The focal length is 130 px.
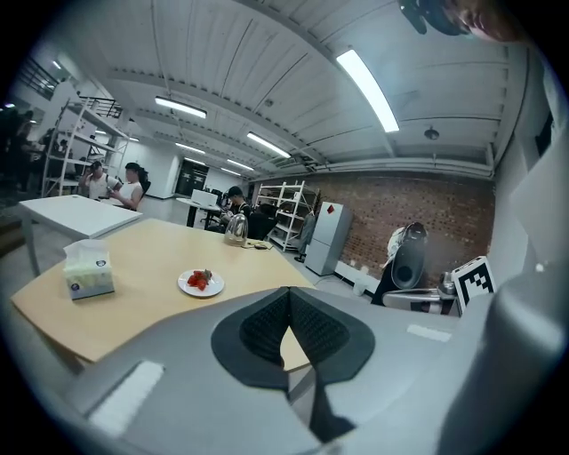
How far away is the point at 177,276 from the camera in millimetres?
362

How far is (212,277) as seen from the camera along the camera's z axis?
16.83 inches

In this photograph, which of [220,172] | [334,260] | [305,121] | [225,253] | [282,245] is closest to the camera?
[225,253]

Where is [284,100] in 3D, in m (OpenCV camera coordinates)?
(-0.037, -2.053, 1.784)

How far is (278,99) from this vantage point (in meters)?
1.766

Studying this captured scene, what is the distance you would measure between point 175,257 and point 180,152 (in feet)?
20.162

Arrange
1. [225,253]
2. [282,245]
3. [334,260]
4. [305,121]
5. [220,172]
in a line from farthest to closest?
[220,172], [282,245], [334,260], [305,121], [225,253]

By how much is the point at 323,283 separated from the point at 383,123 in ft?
8.723

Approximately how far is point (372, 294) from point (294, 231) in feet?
8.079

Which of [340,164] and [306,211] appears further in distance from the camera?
[306,211]

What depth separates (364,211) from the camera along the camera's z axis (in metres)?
2.609

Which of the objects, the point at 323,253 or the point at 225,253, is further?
the point at 323,253

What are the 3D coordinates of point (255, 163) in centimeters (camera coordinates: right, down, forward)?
(-118.5, -232.0, 485.7)

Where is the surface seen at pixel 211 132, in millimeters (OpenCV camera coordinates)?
(-2273, -2735, 3291)

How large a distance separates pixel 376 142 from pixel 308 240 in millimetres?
2544

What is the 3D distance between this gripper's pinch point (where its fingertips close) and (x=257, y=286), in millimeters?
443

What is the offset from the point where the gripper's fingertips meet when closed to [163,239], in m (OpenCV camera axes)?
(-0.649, 0.033, 0.440)

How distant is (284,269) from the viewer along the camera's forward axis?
0.722 metres

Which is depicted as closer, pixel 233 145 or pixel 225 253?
pixel 225 253

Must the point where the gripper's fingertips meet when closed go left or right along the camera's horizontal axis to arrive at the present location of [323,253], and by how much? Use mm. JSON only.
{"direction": "right", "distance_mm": 730}

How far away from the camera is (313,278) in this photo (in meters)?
2.430

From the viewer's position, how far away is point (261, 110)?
2.149m

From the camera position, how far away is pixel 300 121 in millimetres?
2257

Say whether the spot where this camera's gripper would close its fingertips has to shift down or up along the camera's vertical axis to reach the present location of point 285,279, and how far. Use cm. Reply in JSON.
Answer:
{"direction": "down", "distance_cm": 22.0}

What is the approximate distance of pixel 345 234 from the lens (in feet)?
9.012

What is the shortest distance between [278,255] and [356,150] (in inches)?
118.80

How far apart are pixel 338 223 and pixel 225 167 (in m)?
4.494
